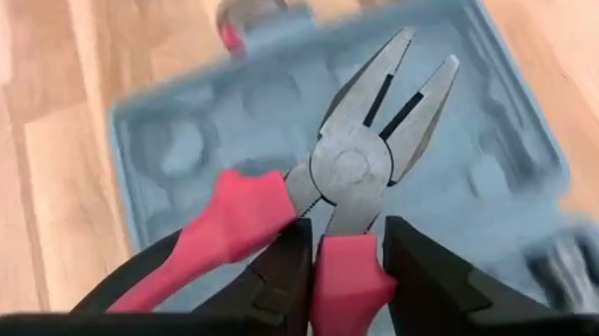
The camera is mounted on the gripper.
**Question:** what depth is point 174,159 at
(in inches) Format: JSON
**Answer:** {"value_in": 8.6}

**Question:** How much larger is the depth of point 24,136 than that of point 245,293? (in inches) Format: JSON
**Answer:** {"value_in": 7.0}

**Question:** What depth does the camera see point 395,317 at? (in inches) Format: JSON
**Answer:** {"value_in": 3.5}

**Question:** Checking: how far is point 149,222 from point 24,136? (in inches) Format: JSON
**Answer:** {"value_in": 4.1}

**Question:** What distance is point 92,207 from the camera at? (in inches) Format: JSON
**Answer:** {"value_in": 8.7}

**Question:** the depth at point 566,88? (in inches) Format: JSON
**Answer:** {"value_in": 8.0}

**Question:** Give me the direct distance from point 92,207 to point 245,293. (in inches) Format: JSON
**Answer:** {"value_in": 7.6}

**Question:** what depth is point 149,222 at
(in inches) Format: JSON
**Answer:** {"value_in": 8.4}

